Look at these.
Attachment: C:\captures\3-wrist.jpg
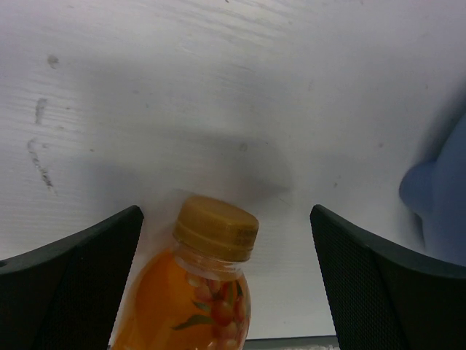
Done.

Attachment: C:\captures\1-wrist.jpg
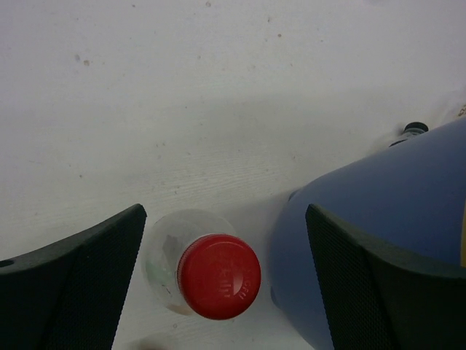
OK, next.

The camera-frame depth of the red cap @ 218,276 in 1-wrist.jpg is 0.10 m.
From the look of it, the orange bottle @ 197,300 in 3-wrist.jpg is 0.12 m from the camera.
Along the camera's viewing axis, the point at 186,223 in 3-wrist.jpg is 0.14 m out.
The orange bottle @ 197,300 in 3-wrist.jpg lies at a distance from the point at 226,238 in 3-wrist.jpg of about 0.03 m.
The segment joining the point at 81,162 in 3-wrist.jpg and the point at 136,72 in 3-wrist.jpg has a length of 0.05 m.
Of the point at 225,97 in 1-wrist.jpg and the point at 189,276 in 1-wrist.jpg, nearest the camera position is the point at 189,276 in 1-wrist.jpg.
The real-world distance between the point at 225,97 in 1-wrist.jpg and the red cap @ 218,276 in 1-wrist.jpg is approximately 0.30 m.
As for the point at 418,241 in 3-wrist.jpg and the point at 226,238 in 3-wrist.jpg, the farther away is the point at 418,241 in 3-wrist.jpg.
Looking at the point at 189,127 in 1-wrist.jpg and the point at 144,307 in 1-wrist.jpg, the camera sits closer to the point at 144,307 in 1-wrist.jpg.
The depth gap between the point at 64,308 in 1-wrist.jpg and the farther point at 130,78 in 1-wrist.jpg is 0.25 m.
